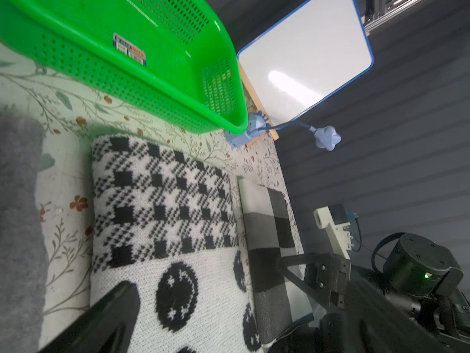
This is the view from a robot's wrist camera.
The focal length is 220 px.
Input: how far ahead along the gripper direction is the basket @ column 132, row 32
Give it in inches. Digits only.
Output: 14.2
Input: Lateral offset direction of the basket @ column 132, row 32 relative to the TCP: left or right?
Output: left
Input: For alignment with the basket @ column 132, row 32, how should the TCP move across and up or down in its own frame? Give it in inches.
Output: left by 7.0, then up by 4.4
